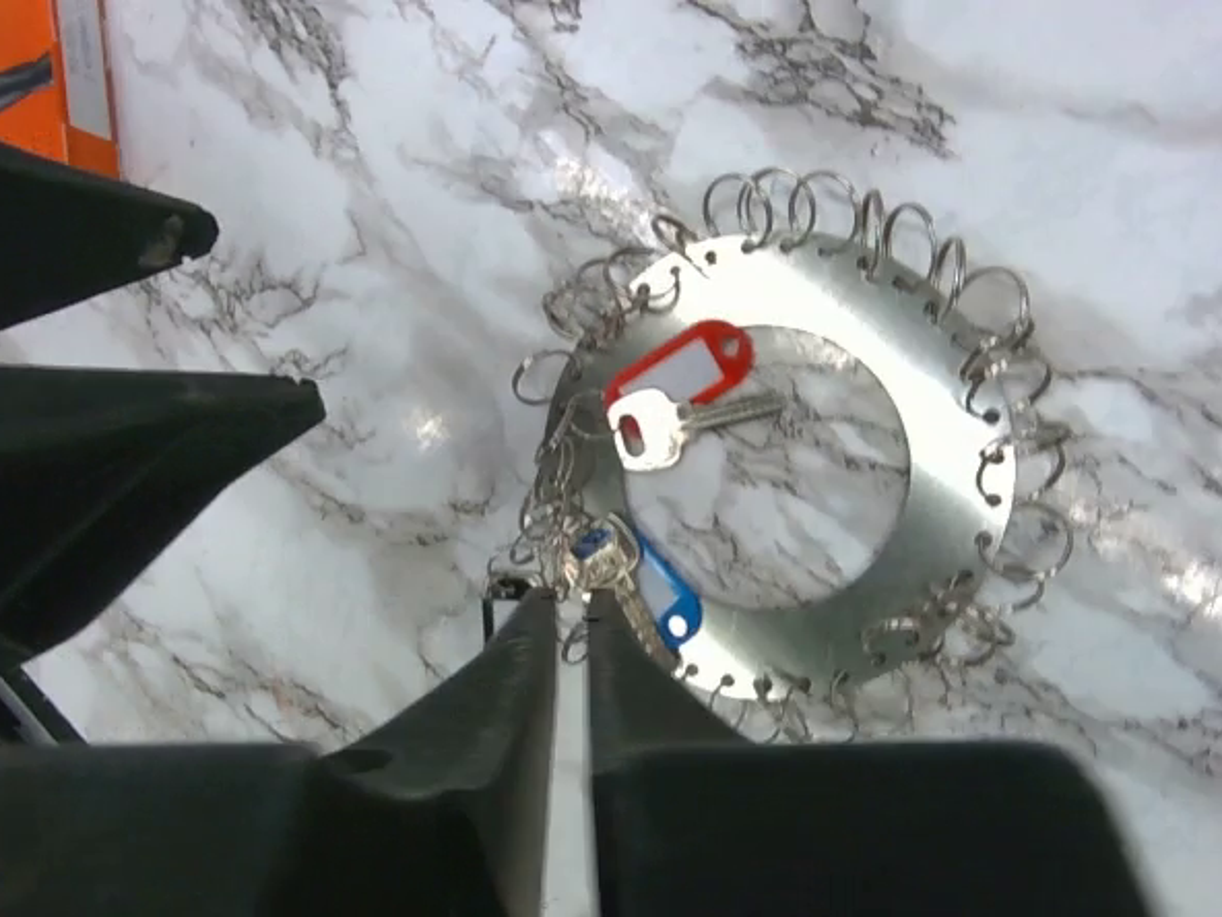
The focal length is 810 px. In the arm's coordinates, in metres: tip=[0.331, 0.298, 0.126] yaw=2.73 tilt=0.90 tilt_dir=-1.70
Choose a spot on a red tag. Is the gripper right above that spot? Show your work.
Red tag: pixel (706, 360)
Going straight down, the gripper lands at: (705, 555)
Gap right in the picture ~ 0.001 m
Gap up in the picture ~ 0.059 m
Picture right, in the arm's axes = (cos(yaw), sin(yaw)) = (cos(2.73), sin(2.73)) = (-0.916, 0.400)
Picture up, in the arm's axes = (-sin(yaw), cos(yaw)) = (-0.400, -0.916)
Move = gap right * picture right + gap up * picture up = 0.001 * (-0.916, 0.400) + 0.059 * (-0.400, -0.916) = (-0.025, -0.054) m
Goal = tip + move = (0.331, 0.298) + (-0.025, -0.054) = (0.306, 0.244) m
Length of the move = sqrt((-0.025)**2 + (-0.054)**2) = 0.060 m
Lined up (within 0.02 m)? 0.060 >= 0.02, so no
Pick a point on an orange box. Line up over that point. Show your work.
Orange box: pixel (23, 62)
Going straight down, the gripper lands at: (705, 555)
Gap right in the picture ~ -0.258 m
Gap up in the picture ~ 0.188 m
Picture right, in the arm's axes = (cos(yaw), sin(yaw)) = (cos(2.73), sin(2.73)) = (-0.916, 0.400)
Picture up, in the arm's axes = (-sin(yaw), cos(yaw)) = (-0.400, -0.916)
Move = gap right * picture right + gap up * picture up = -0.258 * (-0.916, 0.400) + 0.188 * (-0.400, -0.916) = (0.161, -0.275) m
Goal = tip + move = (0.331, 0.298) + (0.161, -0.275) = (0.492, 0.023) m
Length of the move = sqrt(0.161**2 + (-0.275)**2) = 0.319 m
Lined up before the move (within 0.02 m)? 0.319 >= 0.02, so no
